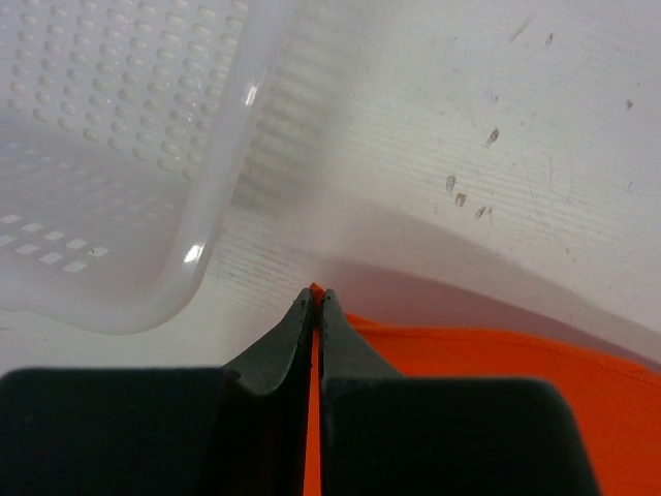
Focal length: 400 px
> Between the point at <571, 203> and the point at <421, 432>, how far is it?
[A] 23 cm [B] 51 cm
[A]
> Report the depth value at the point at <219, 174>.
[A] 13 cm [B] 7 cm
[A]
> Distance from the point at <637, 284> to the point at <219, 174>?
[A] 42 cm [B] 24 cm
[B]
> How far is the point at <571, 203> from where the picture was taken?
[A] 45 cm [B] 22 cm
[B]
